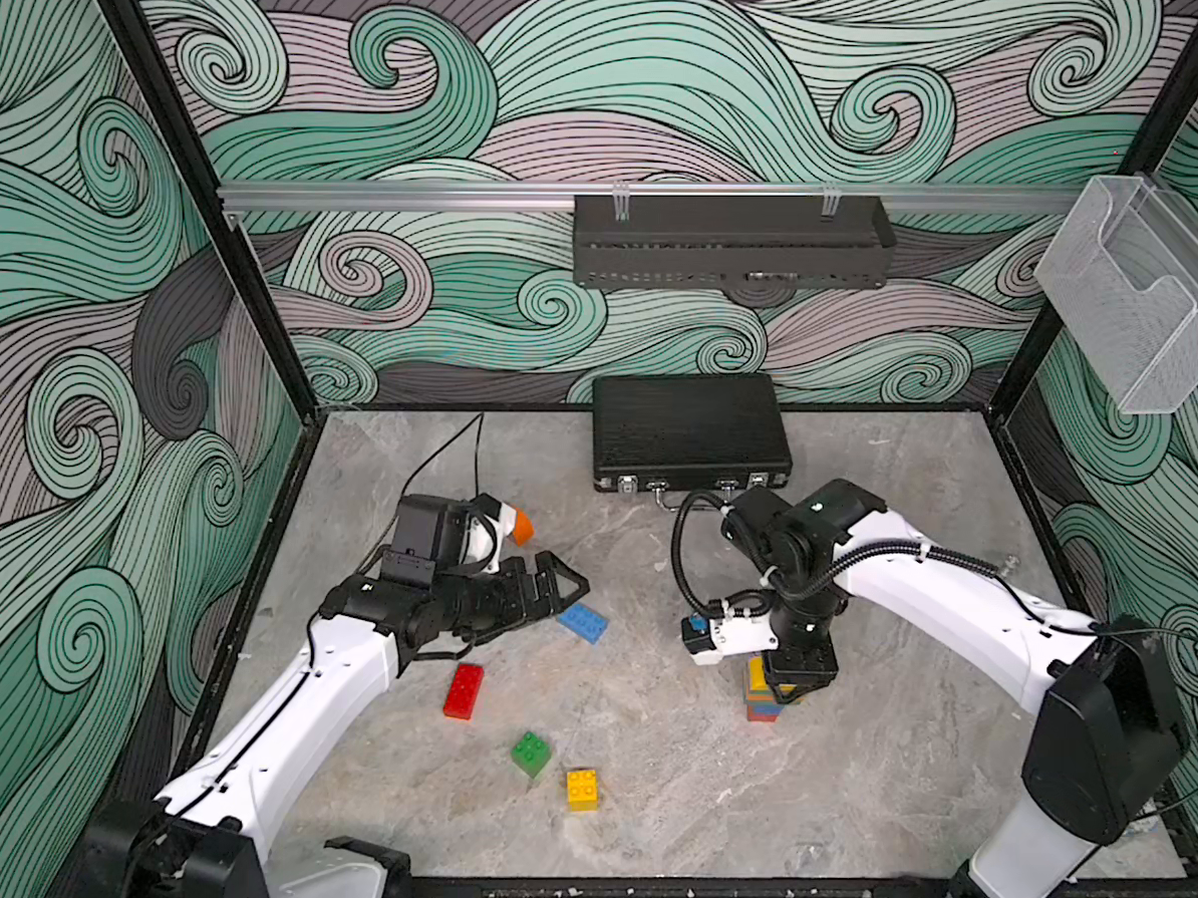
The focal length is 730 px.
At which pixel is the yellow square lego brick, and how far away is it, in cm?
(582, 787), 80.7 cm
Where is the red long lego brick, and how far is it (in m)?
(468, 679), 0.909 m
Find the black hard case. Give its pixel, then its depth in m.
(646, 430), 1.126 m
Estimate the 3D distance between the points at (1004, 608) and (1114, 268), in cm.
57.0
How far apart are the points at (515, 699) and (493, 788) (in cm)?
10.6
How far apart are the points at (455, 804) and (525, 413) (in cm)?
62.4
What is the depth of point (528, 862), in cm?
79.5
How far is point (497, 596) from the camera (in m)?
0.72
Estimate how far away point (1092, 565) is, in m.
1.05
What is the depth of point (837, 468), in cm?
117.7
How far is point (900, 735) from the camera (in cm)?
88.1
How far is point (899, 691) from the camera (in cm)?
91.8
